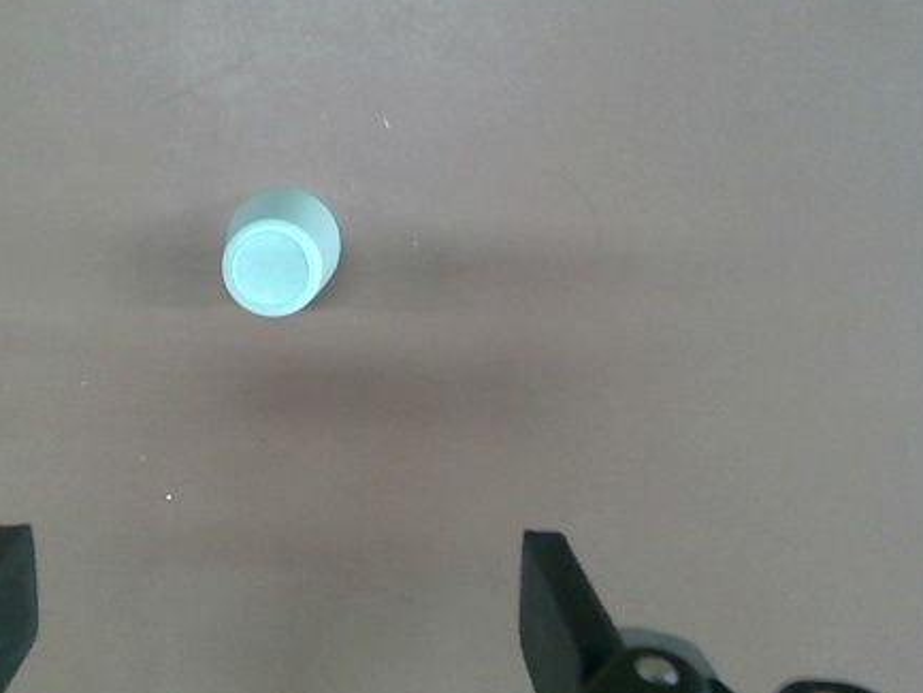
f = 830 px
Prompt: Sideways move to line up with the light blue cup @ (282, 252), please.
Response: left 0.8 inches

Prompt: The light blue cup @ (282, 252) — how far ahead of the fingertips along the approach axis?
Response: approx. 11.8 inches

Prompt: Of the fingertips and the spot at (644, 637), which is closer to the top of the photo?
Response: the fingertips

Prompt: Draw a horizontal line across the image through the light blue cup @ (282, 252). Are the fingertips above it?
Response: no

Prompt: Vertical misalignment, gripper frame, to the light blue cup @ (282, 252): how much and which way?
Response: up 0.9 inches

